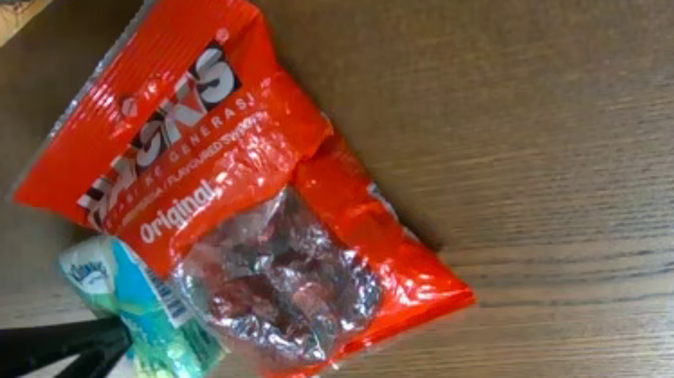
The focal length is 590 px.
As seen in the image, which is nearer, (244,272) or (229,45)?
(229,45)

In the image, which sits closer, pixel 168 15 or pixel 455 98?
pixel 168 15

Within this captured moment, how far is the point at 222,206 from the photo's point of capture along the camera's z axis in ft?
0.690

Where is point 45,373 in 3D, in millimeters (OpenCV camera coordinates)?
(-152, 97, 306)

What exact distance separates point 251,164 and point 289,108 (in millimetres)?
23

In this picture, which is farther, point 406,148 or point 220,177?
point 406,148

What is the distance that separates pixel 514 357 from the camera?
0.253 meters

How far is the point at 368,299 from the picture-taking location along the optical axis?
0.738 feet

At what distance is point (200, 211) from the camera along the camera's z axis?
0.685ft

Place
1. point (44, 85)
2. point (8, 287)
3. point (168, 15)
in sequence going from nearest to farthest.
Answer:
point (168, 15) < point (44, 85) < point (8, 287)

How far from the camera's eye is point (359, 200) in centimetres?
22.4

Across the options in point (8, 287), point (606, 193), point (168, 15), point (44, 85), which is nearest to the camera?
point (168, 15)

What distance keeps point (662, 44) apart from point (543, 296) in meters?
0.107

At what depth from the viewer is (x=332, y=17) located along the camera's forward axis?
0.742 feet

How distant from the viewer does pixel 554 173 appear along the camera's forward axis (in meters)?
0.223

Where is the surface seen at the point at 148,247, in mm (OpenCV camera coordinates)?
(-67, 21, 213)

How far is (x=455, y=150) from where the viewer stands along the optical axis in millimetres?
230

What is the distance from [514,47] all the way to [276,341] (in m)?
0.145

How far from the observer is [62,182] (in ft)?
0.742

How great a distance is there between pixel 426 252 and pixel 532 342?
6.9 centimetres

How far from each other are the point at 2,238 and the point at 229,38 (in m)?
0.183

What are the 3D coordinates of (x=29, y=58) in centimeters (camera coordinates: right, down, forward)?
(-13.1, -5.5, 26.4)
